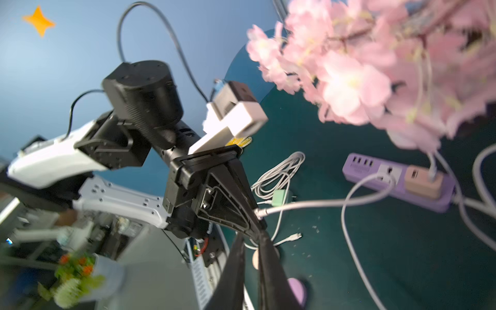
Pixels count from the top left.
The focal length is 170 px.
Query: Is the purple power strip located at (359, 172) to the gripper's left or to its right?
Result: Right
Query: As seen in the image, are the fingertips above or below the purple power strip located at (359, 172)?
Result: Below
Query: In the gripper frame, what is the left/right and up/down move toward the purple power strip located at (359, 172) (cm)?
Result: Right 22 centimeters, down 12 centimeters
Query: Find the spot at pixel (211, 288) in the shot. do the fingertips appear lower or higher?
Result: Higher
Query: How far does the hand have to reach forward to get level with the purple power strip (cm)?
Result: 24 centimeters
